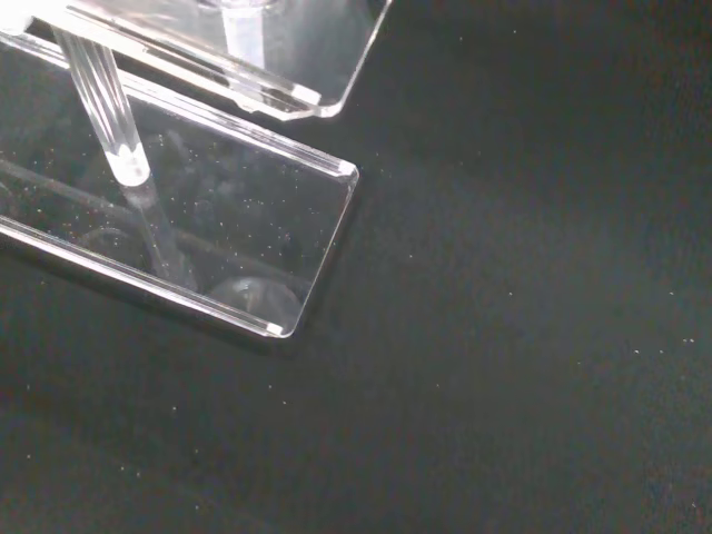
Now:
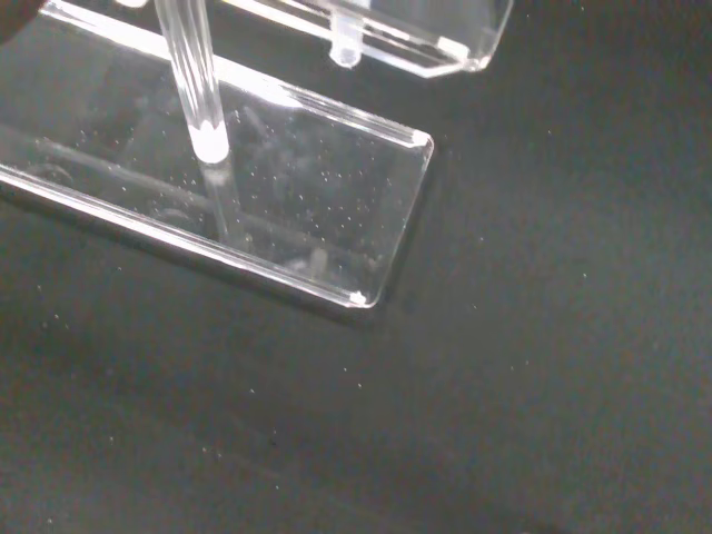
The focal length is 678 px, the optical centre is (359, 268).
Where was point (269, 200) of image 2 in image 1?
[190, 226]
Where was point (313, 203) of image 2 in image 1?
[233, 230]
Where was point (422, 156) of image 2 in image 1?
[346, 185]
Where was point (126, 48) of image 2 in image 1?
[52, 69]
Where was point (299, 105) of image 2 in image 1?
[225, 130]
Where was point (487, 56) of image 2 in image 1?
[340, 102]
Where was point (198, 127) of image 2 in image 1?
[115, 152]
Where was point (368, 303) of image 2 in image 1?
[285, 333]
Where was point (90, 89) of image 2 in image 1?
[13, 110]
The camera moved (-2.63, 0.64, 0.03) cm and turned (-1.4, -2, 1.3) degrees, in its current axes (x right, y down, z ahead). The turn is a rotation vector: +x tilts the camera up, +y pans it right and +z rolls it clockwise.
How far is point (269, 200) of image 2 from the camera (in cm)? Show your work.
In image 1: (190, 226)
Lens distortion: small
Without the rotation = (190, 226) rotated by (1.4, 2, -1.3) degrees = (214, 213)
Shift in x = 214 - 269 = -55 px
Pixels from centre = 214 - 359 = -145 px
Depth = (focal length × move right - pixels from centre × move ahead) / shift = (678 × (-2.63) - (-145) × 0.03) / (-55) = (-1783.14 - (-4.35)) / (-55) = -1778.79 / (-55) = 32.3 cm
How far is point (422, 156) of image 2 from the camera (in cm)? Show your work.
In image 1: (346, 185)
Lens distortion: small
Without the rotation = (346, 185) rotated by (1.4, 2, -1.3) degrees = (368, 168)
Shift in x = 368 - 422 = -54 px
Pixels from centre = 368 - 359 = 9 px
Depth = (focal length × move right - pixels from centre × move ahead) / shift = (678 × (-2.63) - 9 × 0.03) / (-54) = (-1783.14 - 0.27) / (-54) = -1783.41 / (-54) = 33.0 cm
